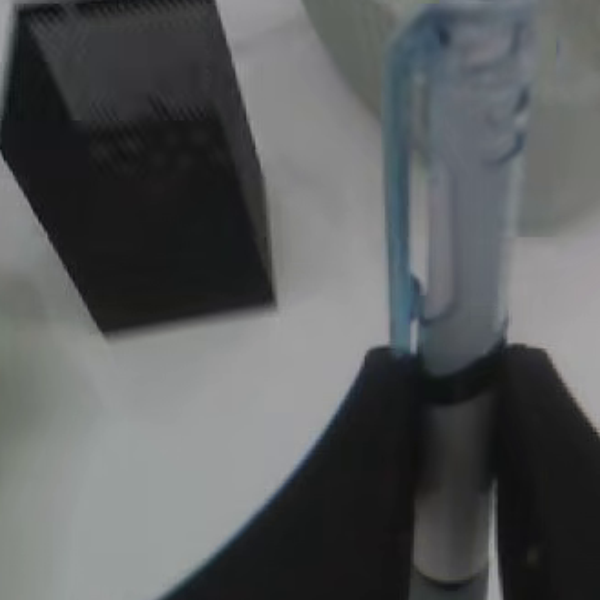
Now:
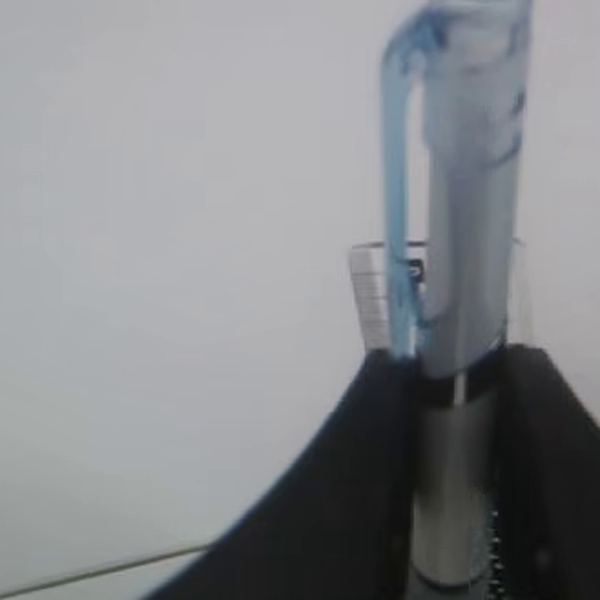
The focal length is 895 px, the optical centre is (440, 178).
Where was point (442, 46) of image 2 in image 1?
moved
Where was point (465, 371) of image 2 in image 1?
moved
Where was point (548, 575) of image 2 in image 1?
on the gripper
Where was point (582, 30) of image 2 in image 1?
out of view
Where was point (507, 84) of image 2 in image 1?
moved
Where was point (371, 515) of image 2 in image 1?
on the gripper
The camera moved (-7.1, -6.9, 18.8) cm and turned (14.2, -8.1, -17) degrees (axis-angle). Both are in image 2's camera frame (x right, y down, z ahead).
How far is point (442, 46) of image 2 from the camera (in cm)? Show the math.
Same point in image 1: it moved, so can't triangulate
Depth by eye ≈ 9.7 cm
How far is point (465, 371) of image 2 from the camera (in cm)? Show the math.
Same point in image 1: it moved, so can't triangulate
Depth by eye ≈ 11.0 cm
